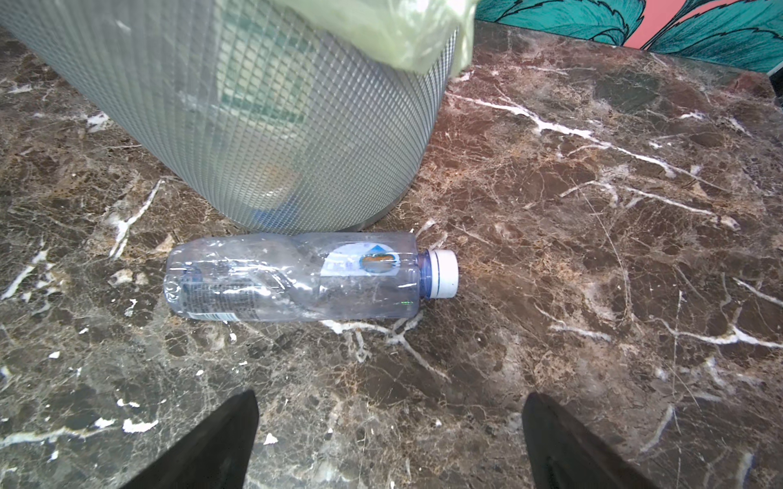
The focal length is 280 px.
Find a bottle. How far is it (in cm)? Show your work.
Pixel: (314, 276)
Edge pixels: (164, 277), (458, 275)
Apparent size = sqrt((458 - 164)**2 + (277 - 275)**2) = 294 px
Real size ~ 17.9 cm
Distance from the camera = focal length * real size / apparent size = 280 * 17.9 / 294 = 17.0 cm
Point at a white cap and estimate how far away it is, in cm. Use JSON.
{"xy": [441, 257], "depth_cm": 18.2}
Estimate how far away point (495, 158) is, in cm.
26.9
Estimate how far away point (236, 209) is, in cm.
19.3
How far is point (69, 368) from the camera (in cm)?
18.8
